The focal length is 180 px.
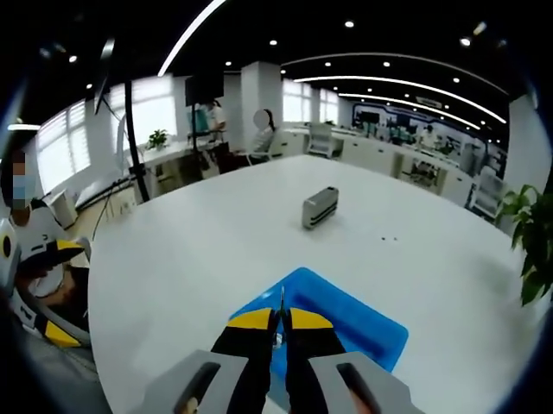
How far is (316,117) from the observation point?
5.521 m

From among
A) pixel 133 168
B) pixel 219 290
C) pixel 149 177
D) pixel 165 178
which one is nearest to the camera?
pixel 219 290

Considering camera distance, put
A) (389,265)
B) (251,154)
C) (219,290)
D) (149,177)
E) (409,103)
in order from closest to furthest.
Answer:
(219,290) → (389,265) → (149,177) → (251,154) → (409,103)

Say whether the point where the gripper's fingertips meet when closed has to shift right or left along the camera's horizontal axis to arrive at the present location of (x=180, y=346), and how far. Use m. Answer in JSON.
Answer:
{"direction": "left", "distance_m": 0.133}

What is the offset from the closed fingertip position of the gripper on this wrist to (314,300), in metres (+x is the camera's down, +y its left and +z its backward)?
(0.046, -0.044, -0.106)

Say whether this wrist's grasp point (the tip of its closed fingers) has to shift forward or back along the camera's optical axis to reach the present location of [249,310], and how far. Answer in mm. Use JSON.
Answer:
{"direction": "forward", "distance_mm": 61}

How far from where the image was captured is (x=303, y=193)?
57.0 centimetres

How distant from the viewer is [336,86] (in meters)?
4.785

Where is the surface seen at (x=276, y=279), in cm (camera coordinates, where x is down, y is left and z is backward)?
(9.2, 0.4, -28.4)

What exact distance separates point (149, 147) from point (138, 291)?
3.081 m

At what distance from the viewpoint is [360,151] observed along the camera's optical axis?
226.4cm

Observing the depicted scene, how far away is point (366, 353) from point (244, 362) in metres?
0.204

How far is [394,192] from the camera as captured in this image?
0.604 m

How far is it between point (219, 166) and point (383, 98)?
5720mm

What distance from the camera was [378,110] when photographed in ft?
15.446

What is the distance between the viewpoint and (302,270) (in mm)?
230

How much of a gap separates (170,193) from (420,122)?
5918 millimetres

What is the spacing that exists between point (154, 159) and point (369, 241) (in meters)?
2.094

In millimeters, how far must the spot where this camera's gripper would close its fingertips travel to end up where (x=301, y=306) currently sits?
128

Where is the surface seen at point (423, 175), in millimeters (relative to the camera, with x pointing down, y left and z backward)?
(-1053, -3292, -3085)

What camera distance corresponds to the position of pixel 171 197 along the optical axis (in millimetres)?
578

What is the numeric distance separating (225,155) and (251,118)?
2.085 m

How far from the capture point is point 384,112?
455.1cm

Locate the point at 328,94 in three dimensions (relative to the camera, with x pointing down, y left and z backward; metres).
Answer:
(-4.547, -1.785, -5.181)

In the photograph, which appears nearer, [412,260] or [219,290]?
[219,290]

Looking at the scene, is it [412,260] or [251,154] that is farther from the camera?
[251,154]
